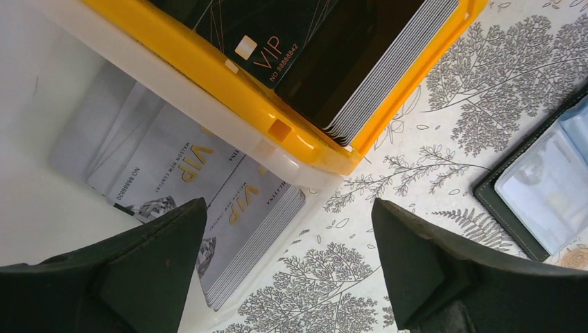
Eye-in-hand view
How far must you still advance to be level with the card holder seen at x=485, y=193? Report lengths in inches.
1.8 in
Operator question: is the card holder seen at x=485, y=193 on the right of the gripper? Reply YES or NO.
YES
